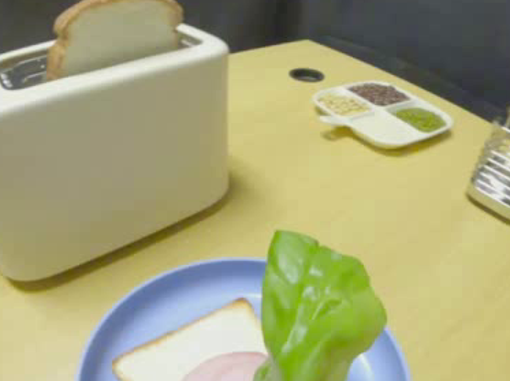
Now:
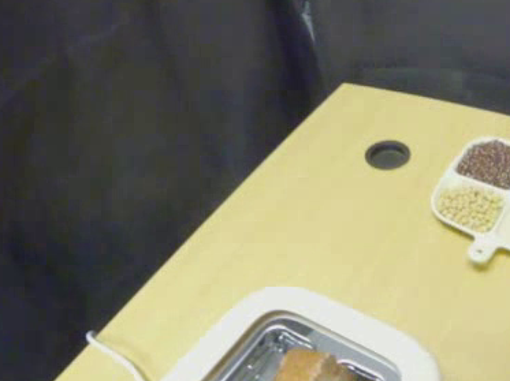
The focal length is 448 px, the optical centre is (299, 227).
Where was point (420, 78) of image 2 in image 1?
[369, 56]
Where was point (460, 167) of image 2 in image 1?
[351, 87]
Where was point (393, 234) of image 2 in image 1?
[274, 110]
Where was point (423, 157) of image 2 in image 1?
[330, 81]
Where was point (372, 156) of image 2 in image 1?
[295, 73]
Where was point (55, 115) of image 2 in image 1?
out of view
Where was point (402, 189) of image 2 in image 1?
[300, 93]
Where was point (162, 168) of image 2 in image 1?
hidden
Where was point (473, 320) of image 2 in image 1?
[299, 162]
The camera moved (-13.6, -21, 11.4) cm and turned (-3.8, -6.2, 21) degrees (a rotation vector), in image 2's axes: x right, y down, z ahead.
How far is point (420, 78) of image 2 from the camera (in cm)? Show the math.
In image 1: (369, 56)
Lens distortion: too large to triangulate
Depth by eye ~ 69.5 cm
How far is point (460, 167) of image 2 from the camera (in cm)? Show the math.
In image 1: (351, 87)
Lens distortion: too large to triangulate
Depth by eye ~ 46.7 cm
